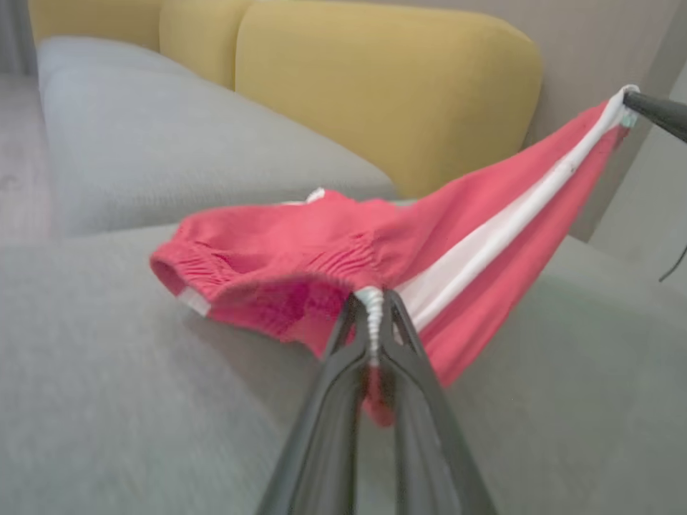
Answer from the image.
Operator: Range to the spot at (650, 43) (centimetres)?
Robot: Around 63.0 cm.
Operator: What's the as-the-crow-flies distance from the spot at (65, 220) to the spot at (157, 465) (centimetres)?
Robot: Around 50.5 cm.
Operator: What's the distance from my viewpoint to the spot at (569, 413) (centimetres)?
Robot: Around 20.2 cm.
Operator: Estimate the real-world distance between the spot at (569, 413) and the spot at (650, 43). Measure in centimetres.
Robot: Around 81.4 cm.
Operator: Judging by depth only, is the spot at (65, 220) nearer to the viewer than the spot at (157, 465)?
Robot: No.
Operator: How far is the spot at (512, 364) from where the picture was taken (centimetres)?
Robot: Around 22.9 cm.
